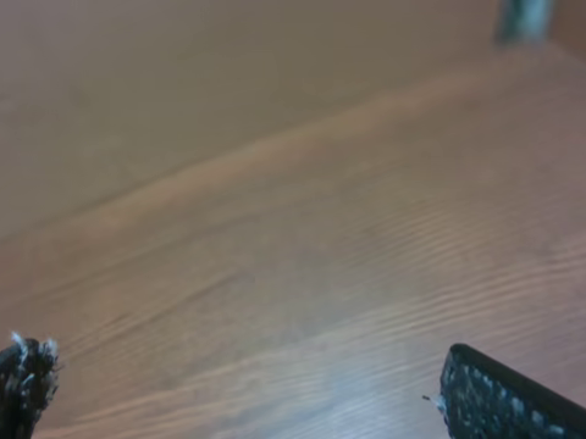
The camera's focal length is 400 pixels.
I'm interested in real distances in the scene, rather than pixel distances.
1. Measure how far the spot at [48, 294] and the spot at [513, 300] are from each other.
Roughly 63.2 centimeters.
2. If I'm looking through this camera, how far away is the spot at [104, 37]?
Roughly 51.3 centimeters.
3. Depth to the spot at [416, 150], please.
Roughly 60.5 centimeters.
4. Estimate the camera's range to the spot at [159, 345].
Roughly 49.2 centimeters.
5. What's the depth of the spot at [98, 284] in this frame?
Roughly 57.4 centimeters.
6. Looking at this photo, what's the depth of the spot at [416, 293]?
Roughly 46.8 centimeters.
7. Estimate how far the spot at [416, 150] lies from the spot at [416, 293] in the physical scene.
Roughly 23.5 centimeters.
